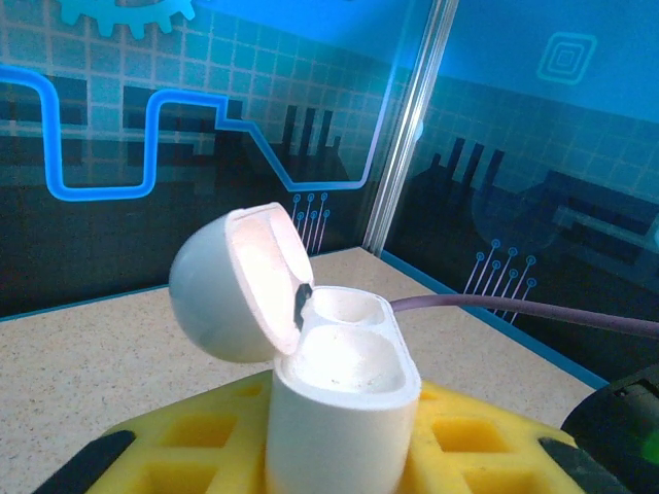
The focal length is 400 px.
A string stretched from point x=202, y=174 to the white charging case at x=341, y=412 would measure 619 millimeters.
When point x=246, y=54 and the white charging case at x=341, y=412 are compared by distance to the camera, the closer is the white charging case at x=341, y=412.
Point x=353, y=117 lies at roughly 789 millimeters from the camera.
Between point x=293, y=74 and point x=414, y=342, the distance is 479 millimeters.
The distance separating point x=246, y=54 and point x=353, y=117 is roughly 266 millimeters.
